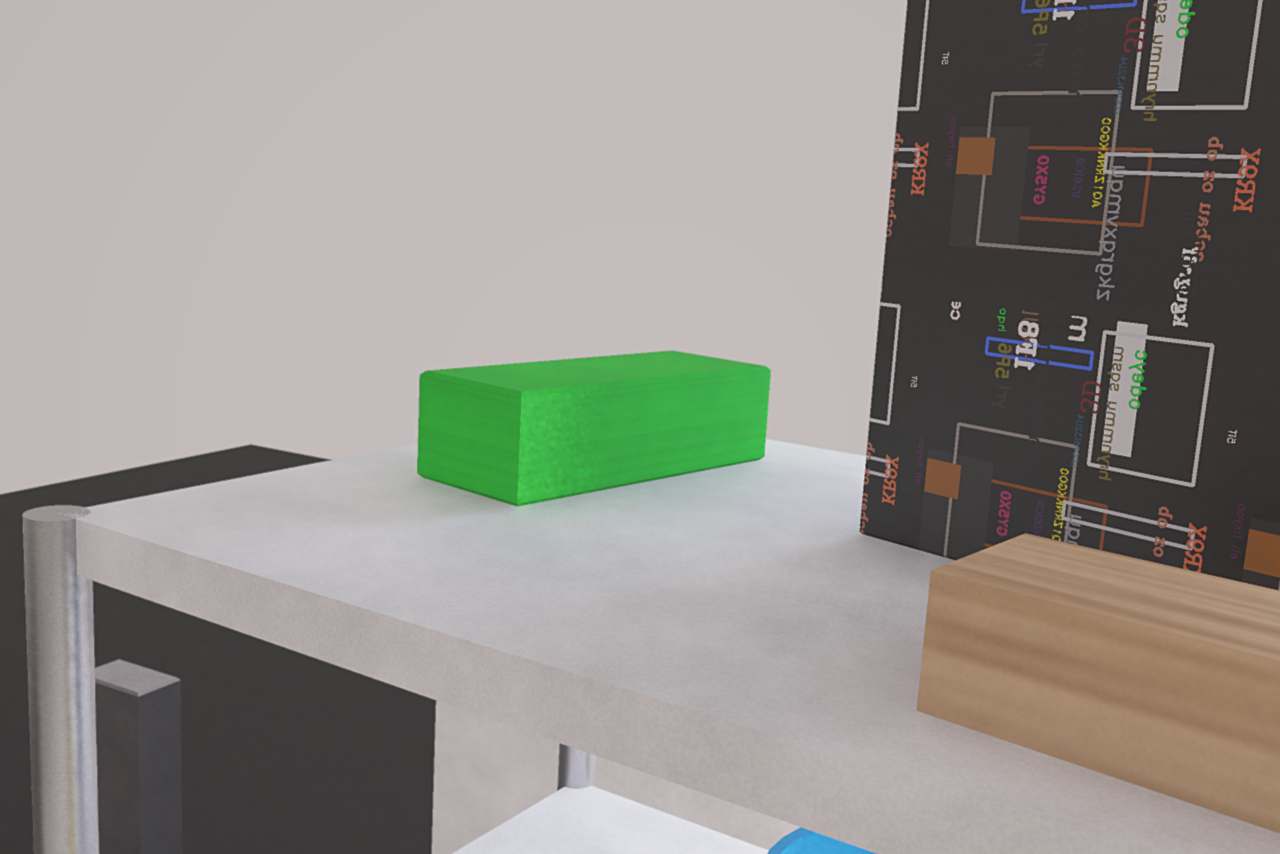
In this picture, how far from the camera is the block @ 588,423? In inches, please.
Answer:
14.0
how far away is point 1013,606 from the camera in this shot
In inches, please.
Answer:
8.1
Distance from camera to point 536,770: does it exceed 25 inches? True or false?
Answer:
true
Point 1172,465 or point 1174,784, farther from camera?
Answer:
point 1172,465
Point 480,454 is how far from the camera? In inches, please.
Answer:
13.7
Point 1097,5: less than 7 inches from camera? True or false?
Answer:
false
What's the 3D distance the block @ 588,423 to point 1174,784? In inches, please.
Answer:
7.7
